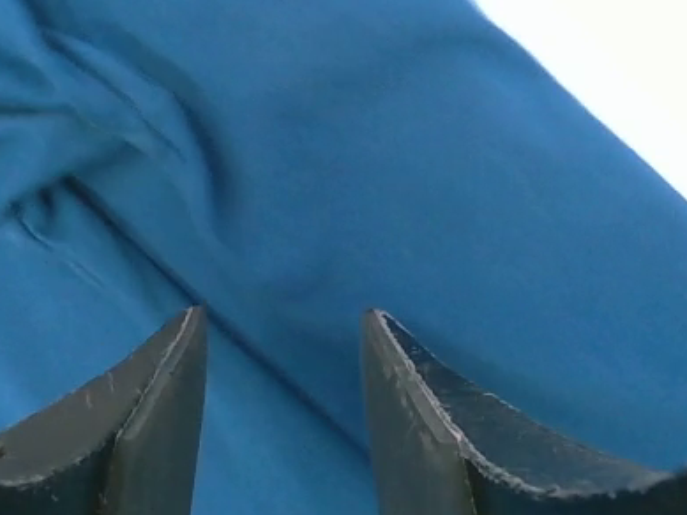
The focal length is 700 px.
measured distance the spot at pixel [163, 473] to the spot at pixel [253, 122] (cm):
9.9
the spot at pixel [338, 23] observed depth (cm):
17.2
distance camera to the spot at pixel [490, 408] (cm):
9.4
